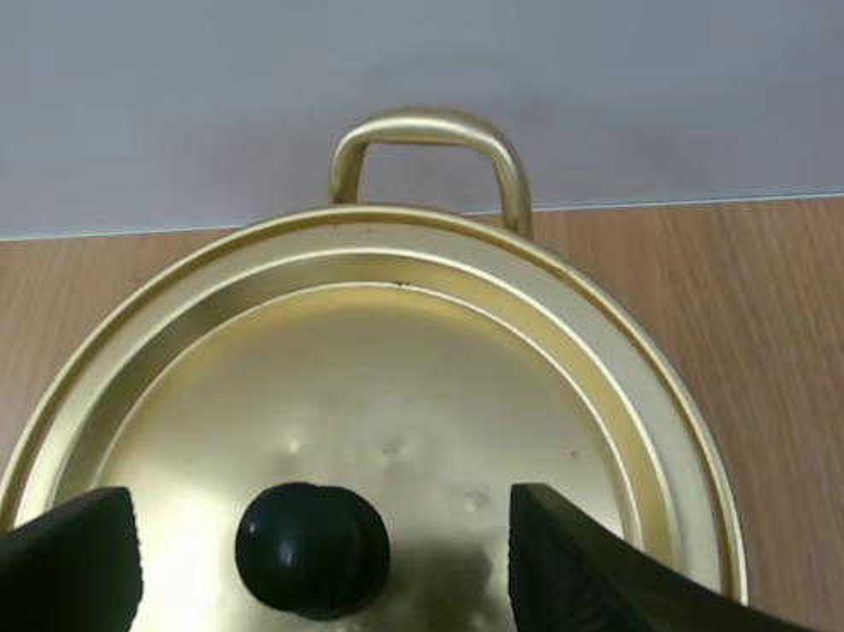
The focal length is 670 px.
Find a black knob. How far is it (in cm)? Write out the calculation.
Position in the image: (311, 547)
Edge pixels: (303, 615), (322, 485)
Span in the image = √((322 - 303)² + (615 - 485)²) = 131 px
Actual span ≈ 2.4 cm
Depth = focal length × actual span / span in the image = 670 × 2.4 / 131 = 12.3 cm
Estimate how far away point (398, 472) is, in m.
0.149
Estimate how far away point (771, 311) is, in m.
0.221
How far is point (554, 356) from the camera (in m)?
0.156
